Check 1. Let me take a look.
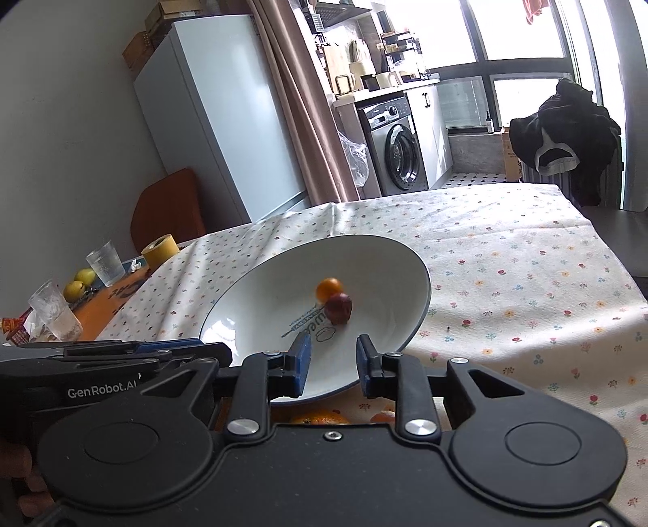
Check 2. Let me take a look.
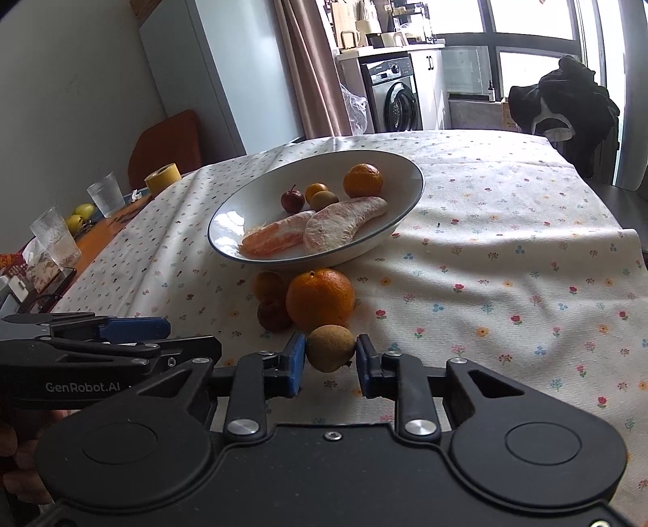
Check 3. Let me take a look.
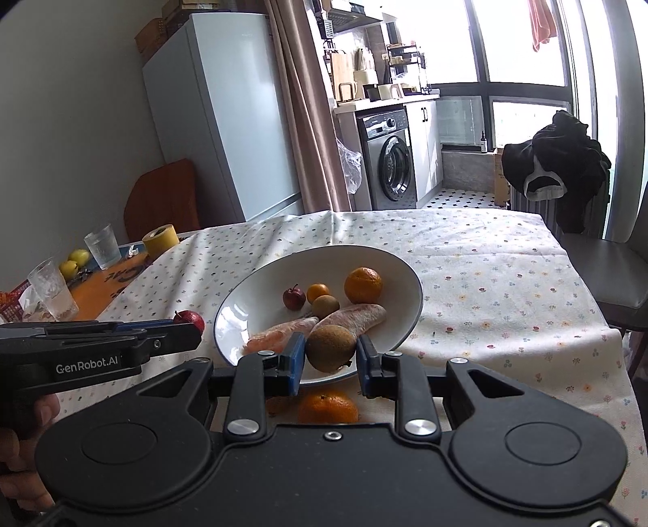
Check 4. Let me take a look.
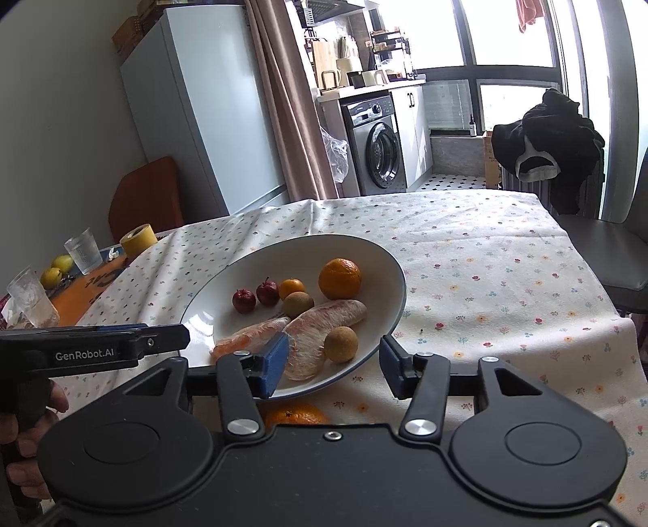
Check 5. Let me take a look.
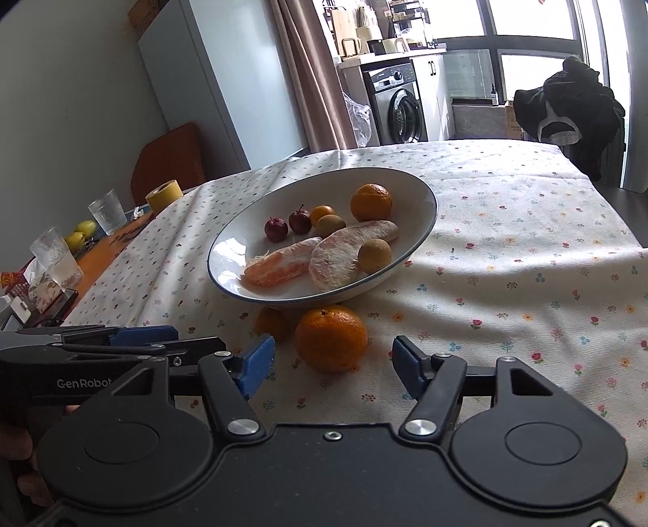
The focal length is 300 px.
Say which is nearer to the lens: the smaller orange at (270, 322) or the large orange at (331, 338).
large orange
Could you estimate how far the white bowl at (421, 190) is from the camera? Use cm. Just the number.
25.2
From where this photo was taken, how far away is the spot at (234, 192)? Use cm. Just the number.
50.6
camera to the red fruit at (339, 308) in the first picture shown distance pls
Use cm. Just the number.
25.3
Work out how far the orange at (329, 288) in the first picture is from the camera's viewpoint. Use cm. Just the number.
26.6
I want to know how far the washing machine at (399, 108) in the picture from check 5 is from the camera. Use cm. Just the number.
164.6
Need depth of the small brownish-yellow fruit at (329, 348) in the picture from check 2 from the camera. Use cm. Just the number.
12.8
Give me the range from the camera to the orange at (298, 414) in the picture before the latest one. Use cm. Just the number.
16.2
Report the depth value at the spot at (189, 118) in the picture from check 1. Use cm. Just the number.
92.9
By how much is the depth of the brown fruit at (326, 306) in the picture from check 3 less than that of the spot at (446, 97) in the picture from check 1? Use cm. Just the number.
201.6
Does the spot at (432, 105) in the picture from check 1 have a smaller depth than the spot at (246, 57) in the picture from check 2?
no
